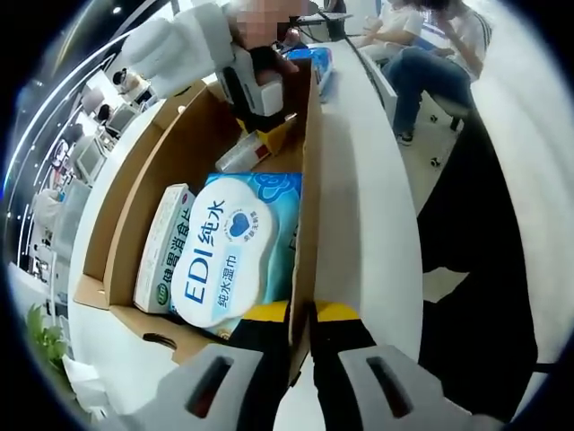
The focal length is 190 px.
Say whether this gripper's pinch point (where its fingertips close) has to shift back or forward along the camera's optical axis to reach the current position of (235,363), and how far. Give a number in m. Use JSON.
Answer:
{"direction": "back", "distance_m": 0.074}

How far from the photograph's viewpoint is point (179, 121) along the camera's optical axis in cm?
16.7

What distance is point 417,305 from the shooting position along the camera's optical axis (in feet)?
0.42

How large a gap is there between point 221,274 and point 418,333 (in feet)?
0.55

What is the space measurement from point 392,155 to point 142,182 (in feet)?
0.88

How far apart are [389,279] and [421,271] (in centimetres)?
3.4

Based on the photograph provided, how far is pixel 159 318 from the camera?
0.10 metres

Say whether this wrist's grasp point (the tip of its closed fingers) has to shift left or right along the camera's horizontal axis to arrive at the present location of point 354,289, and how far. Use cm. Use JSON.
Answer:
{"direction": "right", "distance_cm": 5.2}

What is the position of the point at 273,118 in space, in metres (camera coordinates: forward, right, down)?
(0.159, -0.021, -0.093)

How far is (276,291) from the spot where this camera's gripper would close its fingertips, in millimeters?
18

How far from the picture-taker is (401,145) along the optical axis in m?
1.14

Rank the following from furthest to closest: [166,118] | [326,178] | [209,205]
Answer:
[166,118] → [326,178] → [209,205]

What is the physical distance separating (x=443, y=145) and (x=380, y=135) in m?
1.42

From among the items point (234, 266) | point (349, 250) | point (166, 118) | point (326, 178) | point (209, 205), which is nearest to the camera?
point (234, 266)

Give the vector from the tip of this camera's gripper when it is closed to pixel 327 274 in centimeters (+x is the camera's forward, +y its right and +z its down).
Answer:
(3.4, 2.9, -0.2)

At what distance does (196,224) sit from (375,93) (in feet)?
1.07

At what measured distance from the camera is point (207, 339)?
9.2cm

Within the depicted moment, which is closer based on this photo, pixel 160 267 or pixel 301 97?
pixel 160 267

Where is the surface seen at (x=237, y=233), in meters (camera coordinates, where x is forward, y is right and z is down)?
(0.119, -0.039, 0.010)

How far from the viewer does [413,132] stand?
1.17m

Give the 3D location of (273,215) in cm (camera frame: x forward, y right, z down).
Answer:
(12.2, -1.5, -0.2)

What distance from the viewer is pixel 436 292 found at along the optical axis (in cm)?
72.6

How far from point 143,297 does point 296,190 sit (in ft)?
0.51

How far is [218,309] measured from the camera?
0.334 feet

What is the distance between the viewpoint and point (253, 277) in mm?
106

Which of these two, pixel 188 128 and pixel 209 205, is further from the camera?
pixel 188 128

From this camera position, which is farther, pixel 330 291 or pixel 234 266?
pixel 330 291
